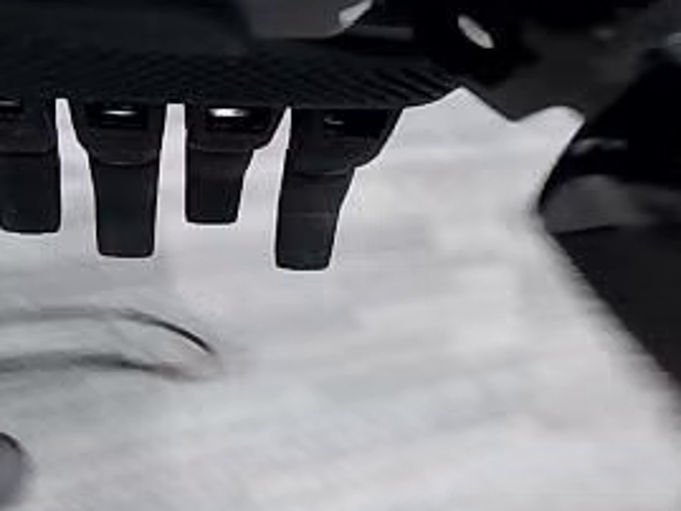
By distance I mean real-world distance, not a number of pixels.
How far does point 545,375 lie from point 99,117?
73.2 centimetres

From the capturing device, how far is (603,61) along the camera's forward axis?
2.95 inches

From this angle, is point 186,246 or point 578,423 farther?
point 578,423

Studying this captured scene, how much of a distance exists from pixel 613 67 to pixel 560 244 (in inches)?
0.91

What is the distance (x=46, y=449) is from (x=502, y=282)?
17.93 inches

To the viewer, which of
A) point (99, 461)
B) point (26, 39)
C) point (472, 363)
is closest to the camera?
point (26, 39)

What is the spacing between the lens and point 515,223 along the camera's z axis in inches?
31.44

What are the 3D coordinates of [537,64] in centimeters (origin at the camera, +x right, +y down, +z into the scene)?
(1.9, -1.9, 7.8)

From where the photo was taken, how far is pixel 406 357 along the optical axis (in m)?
0.721

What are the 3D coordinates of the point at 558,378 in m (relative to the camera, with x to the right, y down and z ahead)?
(0.213, 0.122, 0.813)

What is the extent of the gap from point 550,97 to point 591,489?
0.815 meters

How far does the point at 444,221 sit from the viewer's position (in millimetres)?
753

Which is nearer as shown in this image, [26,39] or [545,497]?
[26,39]

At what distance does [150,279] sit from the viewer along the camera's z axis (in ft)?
1.997

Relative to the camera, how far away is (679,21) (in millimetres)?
72

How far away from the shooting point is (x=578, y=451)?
2.685 ft

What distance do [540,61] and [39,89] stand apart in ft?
0.186

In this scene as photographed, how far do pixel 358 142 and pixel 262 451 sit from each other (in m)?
0.552

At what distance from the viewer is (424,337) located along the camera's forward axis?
732 millimetres

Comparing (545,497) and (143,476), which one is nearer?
(143,476)

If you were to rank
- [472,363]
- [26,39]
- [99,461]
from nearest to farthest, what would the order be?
[26,39] → [99,461] → [472,363]

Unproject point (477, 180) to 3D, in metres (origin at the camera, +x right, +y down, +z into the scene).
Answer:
(0.131, -0.074, 0.777)

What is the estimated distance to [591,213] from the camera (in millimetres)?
85
